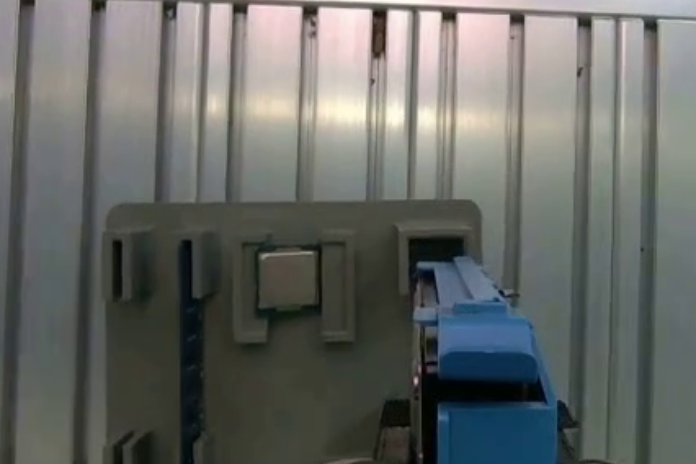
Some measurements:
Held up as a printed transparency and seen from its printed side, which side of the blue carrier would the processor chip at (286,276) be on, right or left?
left

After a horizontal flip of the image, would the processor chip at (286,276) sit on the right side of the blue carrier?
yes

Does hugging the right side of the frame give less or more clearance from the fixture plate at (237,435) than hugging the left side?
more

